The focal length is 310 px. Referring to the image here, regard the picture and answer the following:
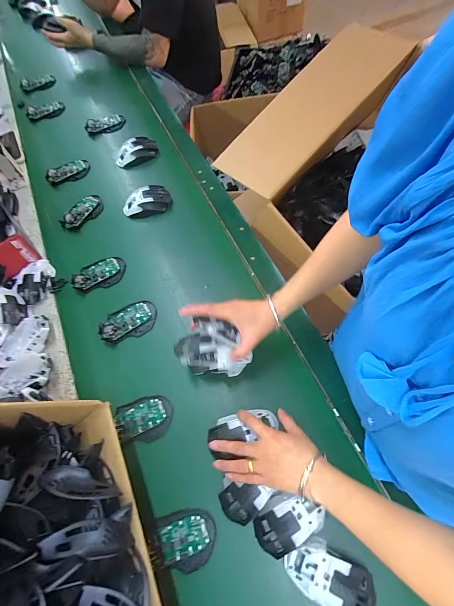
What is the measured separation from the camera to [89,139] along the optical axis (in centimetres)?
91.6

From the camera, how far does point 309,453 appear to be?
1.416 ft

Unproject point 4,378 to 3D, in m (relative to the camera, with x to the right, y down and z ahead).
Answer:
(-0.413, 0.139, 0.585)

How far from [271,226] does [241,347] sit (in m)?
0.317

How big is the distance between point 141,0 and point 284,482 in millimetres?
1632

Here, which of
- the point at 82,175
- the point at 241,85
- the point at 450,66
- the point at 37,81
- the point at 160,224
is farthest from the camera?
the point at 241,85

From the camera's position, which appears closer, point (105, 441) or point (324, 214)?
point (105, 441)

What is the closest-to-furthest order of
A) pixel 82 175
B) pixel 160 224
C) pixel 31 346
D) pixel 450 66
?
pixel 450 66
pixel 31 346
pixel 160 224
pixel 82 175

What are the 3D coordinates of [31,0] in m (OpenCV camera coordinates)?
(-0.832, -1.288, 1.339)

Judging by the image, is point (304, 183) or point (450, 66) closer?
point (450, 66)

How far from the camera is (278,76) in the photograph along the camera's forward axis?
1297 mm

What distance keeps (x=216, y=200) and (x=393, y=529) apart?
0.699 metres

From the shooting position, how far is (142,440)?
1.741ft

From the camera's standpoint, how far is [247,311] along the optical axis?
485 mm

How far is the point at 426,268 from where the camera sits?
0.214m

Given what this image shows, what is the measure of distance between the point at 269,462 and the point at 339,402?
170 mm

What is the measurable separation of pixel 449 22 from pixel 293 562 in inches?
23.03

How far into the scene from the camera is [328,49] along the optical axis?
0.780 m

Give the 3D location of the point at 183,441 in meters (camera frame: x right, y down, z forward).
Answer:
(-0.074, 0.237, 0.539)

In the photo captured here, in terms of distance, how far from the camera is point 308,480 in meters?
0.404

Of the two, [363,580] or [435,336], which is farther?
[363,580]

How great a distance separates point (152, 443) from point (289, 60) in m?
1.533

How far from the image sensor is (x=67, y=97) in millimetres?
1046
